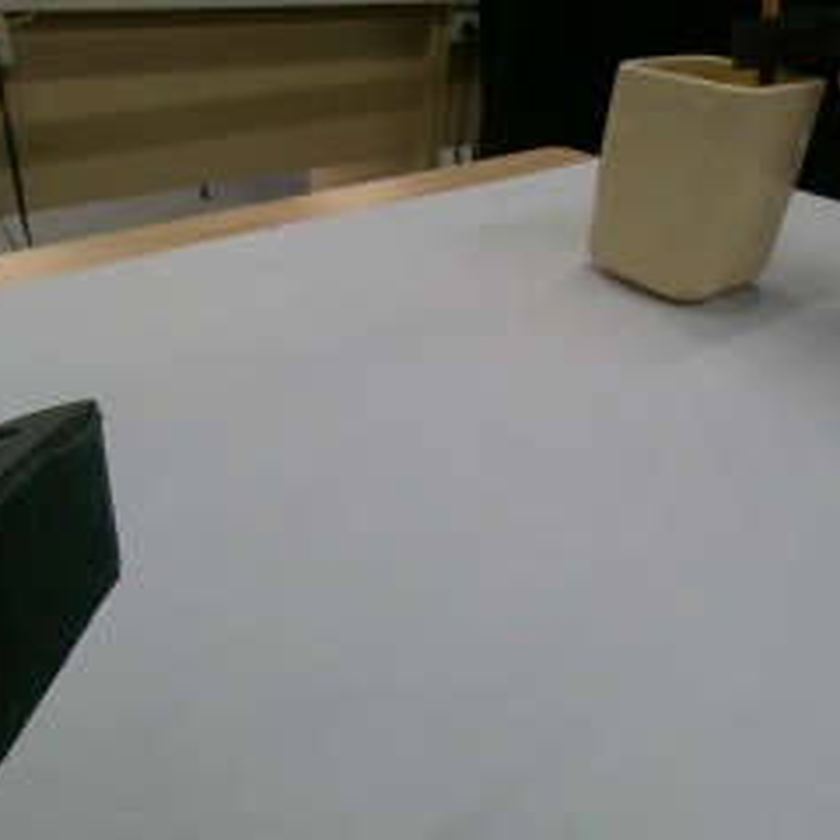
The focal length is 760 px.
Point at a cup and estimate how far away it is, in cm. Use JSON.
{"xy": [705, 131], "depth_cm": 35.9}
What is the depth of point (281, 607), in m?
0.221
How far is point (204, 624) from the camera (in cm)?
21.5
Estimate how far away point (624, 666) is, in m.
0.211
